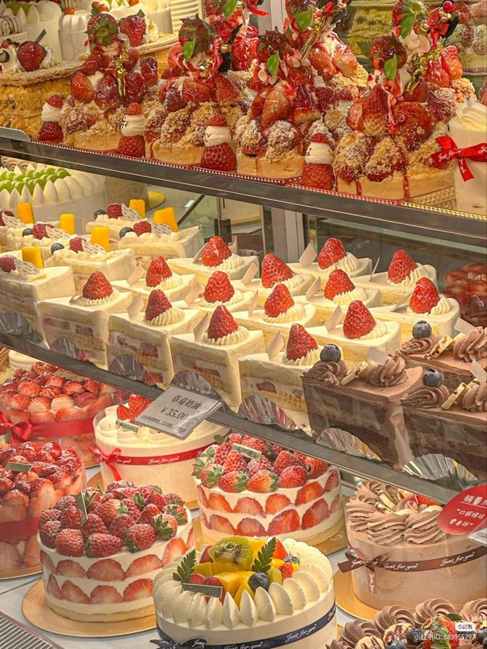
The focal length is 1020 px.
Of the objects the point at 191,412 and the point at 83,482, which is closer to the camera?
the point at 191,412

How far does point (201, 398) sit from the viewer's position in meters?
2.25

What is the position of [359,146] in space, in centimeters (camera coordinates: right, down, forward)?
(21, -32, 186)

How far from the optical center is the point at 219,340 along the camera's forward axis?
2.30 metres

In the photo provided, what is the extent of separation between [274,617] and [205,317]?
2.32ft

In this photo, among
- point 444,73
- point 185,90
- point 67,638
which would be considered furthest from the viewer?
point 67,638

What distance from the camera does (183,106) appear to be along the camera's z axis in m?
2.28

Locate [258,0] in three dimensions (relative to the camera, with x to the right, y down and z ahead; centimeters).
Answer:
(3, -73, 230)

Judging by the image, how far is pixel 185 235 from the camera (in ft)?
9.45

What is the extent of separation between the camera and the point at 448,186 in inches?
70.1

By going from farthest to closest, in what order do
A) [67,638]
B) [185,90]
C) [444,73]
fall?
[67,638] > [185,90] > [444,73]

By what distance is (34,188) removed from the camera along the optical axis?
380 cm

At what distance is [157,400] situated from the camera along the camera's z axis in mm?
2279

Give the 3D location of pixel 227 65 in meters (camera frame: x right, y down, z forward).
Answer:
(-0.04, -0.57, 2.24)

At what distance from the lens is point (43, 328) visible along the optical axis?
9.18 ft

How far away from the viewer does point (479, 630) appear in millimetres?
2145

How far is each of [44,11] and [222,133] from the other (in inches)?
48.0

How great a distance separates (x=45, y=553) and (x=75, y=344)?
1.90 feet

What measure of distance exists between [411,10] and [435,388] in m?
0.66

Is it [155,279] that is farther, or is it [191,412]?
[155,279]

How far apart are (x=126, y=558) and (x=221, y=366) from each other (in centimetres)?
69

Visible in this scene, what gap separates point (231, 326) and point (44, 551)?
0.93 meters

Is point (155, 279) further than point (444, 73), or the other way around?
point (155, 279)
